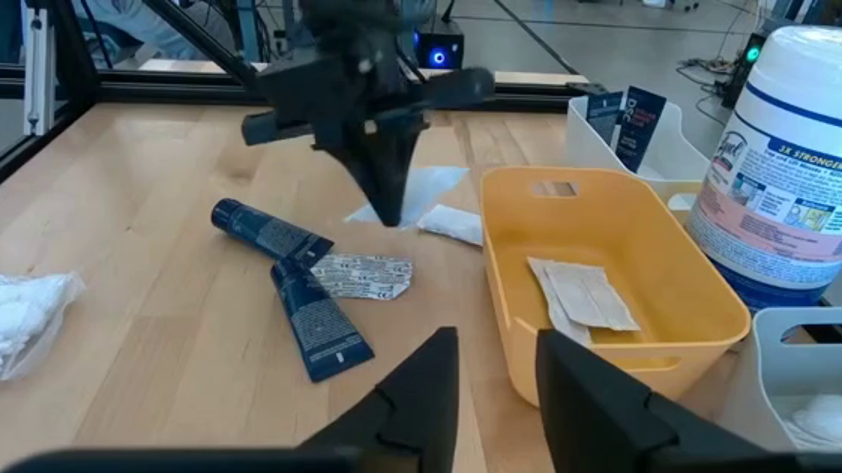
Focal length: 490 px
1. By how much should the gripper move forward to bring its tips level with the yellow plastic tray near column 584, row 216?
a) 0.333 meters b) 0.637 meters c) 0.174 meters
a)
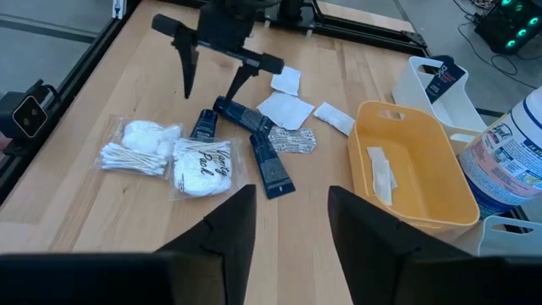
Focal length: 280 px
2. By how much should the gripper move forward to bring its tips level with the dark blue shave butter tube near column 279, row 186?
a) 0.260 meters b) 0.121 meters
a)
